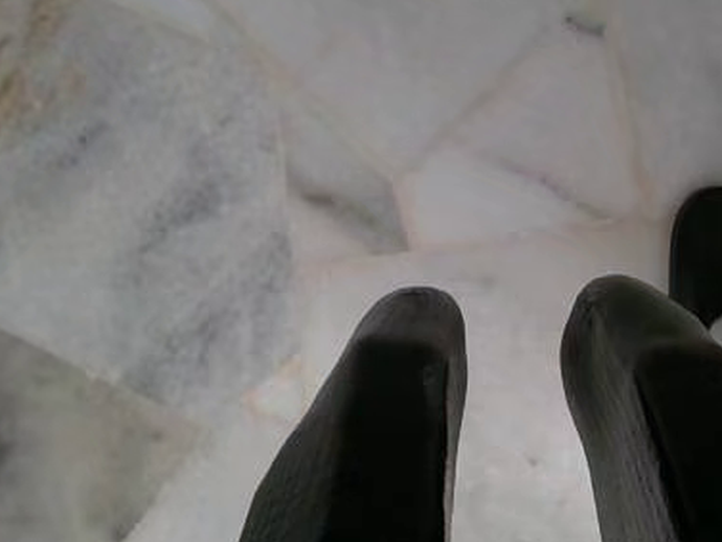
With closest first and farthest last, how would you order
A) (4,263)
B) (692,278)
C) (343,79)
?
1. (692,278)
2. (343,79)
3. (4,263)

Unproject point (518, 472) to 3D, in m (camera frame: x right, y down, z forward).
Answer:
(0.139, 0.178, 0.685)

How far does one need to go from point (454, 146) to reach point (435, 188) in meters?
0.040

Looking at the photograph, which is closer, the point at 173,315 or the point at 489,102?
the point at 489,102

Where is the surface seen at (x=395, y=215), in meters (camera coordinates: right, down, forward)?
(0.031, -0.049, 0.686)

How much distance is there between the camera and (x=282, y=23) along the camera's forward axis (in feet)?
2.273

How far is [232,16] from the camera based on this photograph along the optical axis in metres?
0.705

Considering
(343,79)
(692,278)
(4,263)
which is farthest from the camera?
(4,263)

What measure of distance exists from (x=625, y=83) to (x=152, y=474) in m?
0.569

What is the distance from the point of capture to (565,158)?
0.639 m

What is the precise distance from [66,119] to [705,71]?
574 mm

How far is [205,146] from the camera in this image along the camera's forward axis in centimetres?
72.7

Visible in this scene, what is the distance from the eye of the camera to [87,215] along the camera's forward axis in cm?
76.9

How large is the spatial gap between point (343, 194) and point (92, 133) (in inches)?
9.72

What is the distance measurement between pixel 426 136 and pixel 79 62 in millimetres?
333

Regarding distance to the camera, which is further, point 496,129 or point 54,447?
point 54,447

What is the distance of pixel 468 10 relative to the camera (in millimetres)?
647

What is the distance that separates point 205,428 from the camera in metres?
0.764

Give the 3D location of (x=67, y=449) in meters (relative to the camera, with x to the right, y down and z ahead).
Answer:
(-0.285, 0.174, 0.811)

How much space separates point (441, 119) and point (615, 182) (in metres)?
0.156

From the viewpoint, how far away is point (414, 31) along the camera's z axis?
661 mm

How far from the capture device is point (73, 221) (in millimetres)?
774
